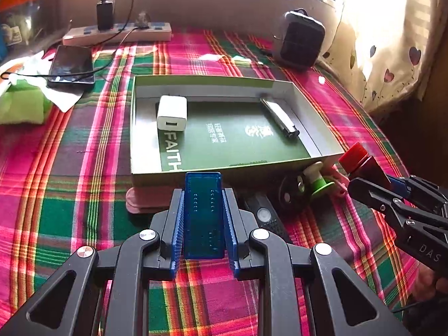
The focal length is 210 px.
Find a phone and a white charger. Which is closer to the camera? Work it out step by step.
Phone: pixel (70, 59), depth: about 28.2 cm
White charger: pixel (172, 106), depth: about 23.2 cm
Compare the depths: 23.2 < 28.2
Closer: white charger
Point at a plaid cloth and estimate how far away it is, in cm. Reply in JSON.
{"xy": [44, 191], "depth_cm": 15.6}
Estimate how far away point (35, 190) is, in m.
0.15
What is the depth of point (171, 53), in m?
0.38
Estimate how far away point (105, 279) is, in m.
0.06
